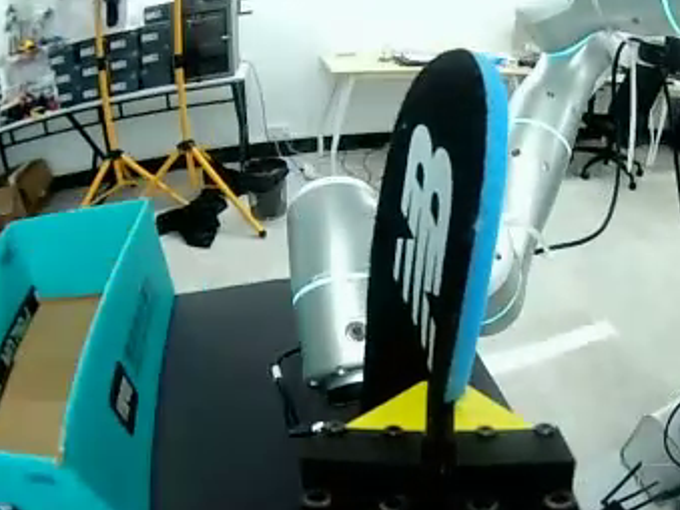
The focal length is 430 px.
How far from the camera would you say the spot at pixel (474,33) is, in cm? I'd say 270.0 cm.
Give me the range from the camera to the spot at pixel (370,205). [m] About 0.396 m.
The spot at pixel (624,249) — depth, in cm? The camera is 193.9 cm from the spot at pixel (624,249).
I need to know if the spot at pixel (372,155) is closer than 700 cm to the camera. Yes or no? yes
